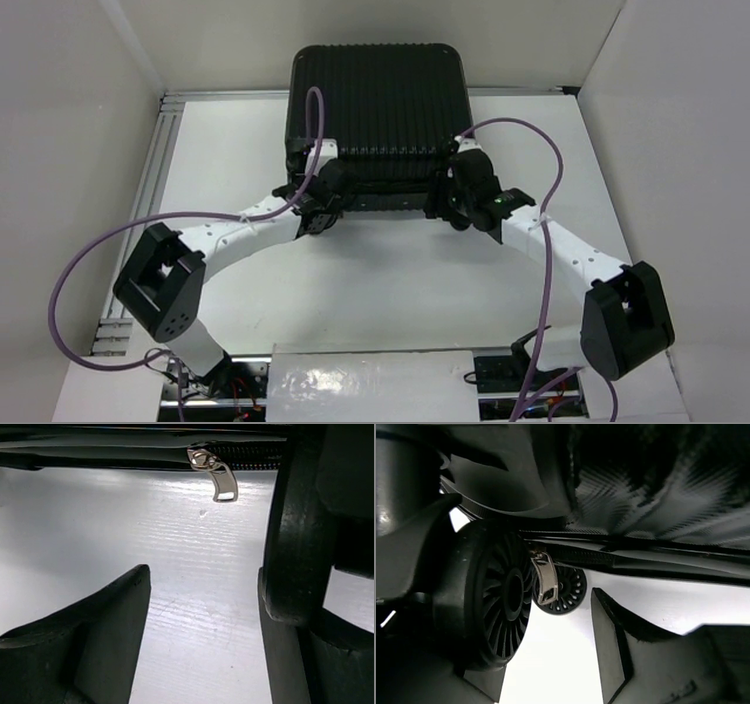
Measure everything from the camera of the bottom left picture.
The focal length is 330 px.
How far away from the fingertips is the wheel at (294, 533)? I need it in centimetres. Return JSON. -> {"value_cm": 8.5}
